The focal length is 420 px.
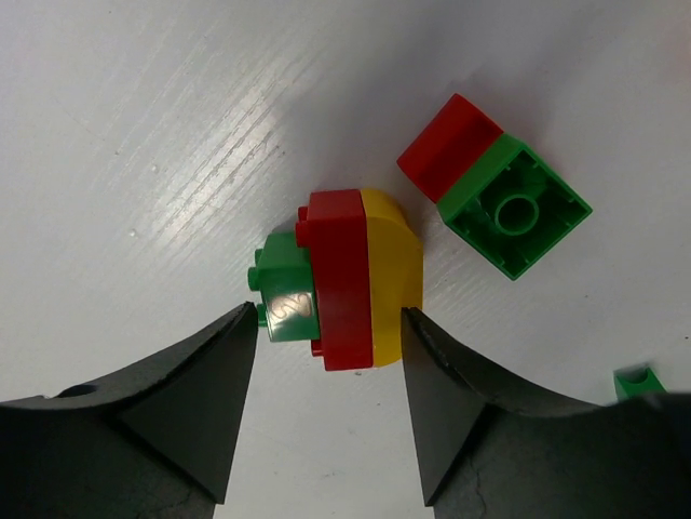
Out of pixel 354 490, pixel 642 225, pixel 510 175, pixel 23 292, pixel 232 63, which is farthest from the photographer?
pixel 354 490

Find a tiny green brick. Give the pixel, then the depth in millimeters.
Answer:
(637, 381), 202 millimeters

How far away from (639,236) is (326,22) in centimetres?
14.8

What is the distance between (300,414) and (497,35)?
0.19m

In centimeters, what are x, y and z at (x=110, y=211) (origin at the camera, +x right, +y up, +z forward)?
(-9.7, 2.1, 17.5)

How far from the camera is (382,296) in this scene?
0.14 m

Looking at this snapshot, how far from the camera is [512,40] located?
0.466ft

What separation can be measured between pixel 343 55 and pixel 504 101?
59 mm

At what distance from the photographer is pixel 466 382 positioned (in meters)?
0.08

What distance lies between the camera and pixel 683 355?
0.20m

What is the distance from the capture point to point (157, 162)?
16.5cm

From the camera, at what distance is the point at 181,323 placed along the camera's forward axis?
19.9 cm

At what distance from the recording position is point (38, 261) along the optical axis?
187 mm

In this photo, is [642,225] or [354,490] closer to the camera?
[642,225]

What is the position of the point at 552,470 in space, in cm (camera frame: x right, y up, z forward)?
(2.4, -2.4, 4.8)

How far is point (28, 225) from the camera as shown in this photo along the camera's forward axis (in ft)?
0.59

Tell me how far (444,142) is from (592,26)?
62 millimetres

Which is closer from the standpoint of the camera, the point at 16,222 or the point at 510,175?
the point at 510,175
